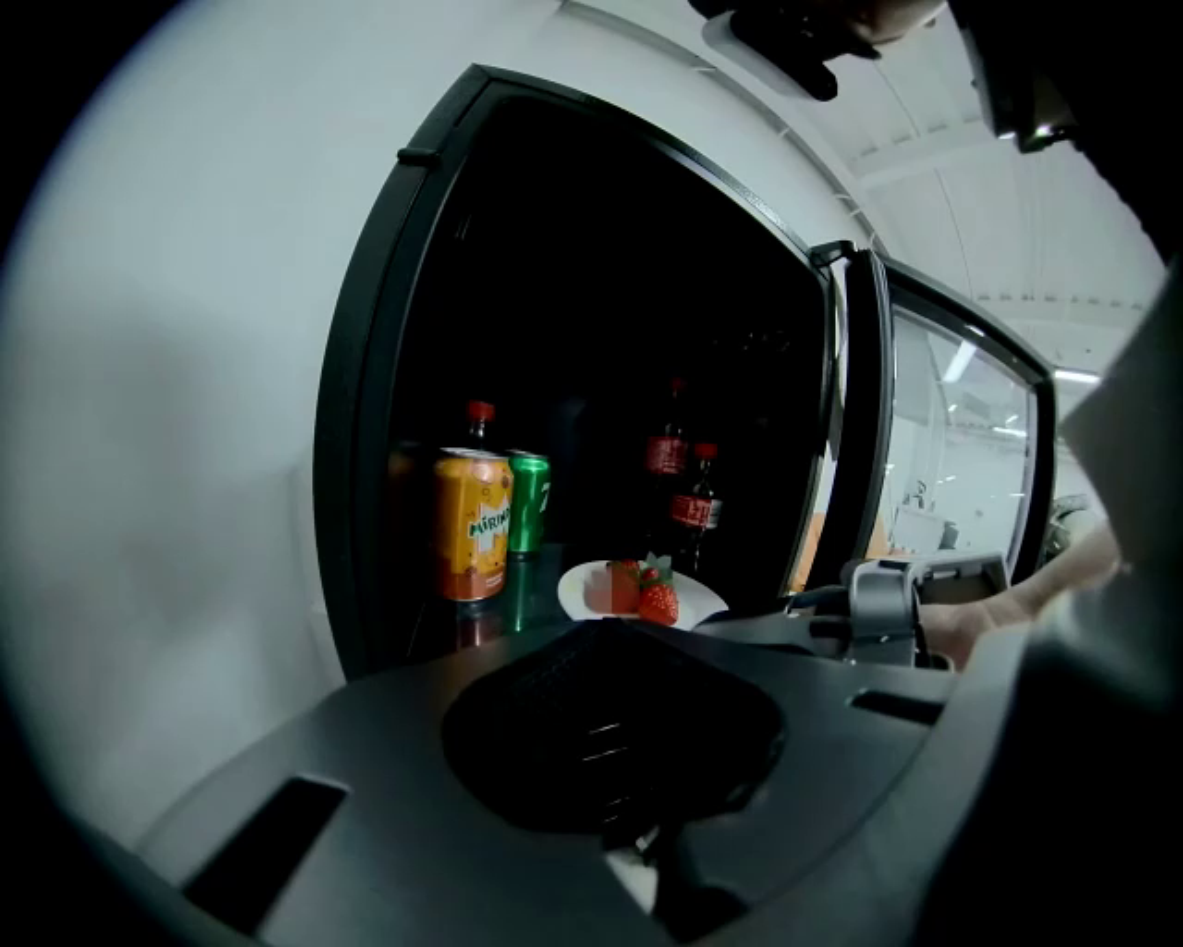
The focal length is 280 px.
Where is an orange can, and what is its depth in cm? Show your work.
Location: (475, 526)
Opposite edges: (433, 525), (507, 525)
Apparent size = 507 − 433 = 74 px
Actual size ≈ 5.3 cm
Depth = focal length × actual size ÷ apparent size = 280 × 5.3 ÷ 74 = 20.1 cm
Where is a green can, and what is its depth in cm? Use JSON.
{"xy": [529, 504], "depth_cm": 29.6}
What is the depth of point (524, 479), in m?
0.289
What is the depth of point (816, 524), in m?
0.236
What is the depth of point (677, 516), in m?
0.297
